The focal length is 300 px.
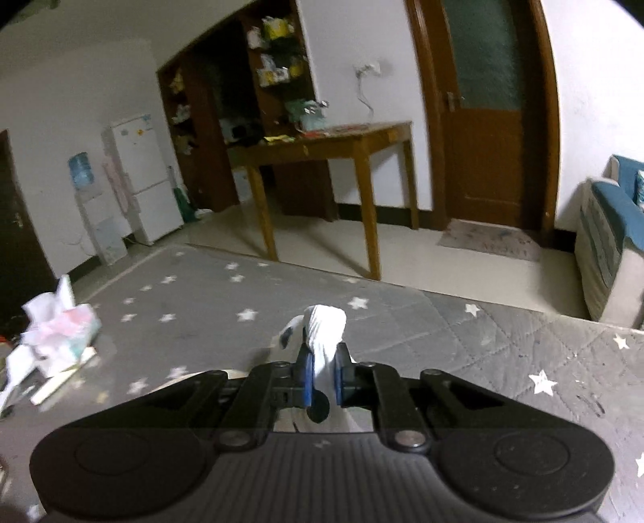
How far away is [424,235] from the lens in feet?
6.544

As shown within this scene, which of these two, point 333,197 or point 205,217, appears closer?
point 333,197

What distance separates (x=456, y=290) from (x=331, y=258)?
0.860 m

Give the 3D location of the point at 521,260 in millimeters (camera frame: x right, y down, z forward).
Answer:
(1202, -115, 1515)

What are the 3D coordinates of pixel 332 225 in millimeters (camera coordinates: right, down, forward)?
(83, -440, 2446)

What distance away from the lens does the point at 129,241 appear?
3.145 metres

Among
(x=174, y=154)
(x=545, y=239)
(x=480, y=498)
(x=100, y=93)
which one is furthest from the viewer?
(x=174, y=154)

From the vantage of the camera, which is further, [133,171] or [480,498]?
[133,171]

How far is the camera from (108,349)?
36.6cm

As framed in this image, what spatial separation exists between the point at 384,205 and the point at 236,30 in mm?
2370

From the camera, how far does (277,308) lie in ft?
1.279

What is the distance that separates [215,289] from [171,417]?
1.397 feet

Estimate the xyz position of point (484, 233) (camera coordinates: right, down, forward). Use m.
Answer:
(1.130, -0.315, 1.853)

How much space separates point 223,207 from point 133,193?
46.45 inches

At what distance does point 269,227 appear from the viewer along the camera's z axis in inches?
76.51

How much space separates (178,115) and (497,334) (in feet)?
13.571

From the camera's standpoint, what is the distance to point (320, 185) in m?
2.439

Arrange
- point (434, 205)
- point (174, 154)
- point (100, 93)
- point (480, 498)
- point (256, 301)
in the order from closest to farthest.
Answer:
point (480, 498) → point (256, 301) → point (434, 205) → point (100, 93) → point (174, 154)

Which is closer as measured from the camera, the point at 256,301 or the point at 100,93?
the point at 256,301

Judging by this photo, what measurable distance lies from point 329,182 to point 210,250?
1.943m

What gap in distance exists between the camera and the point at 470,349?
266 millimetres

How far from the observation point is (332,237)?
2261mm

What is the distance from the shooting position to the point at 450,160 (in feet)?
6.164
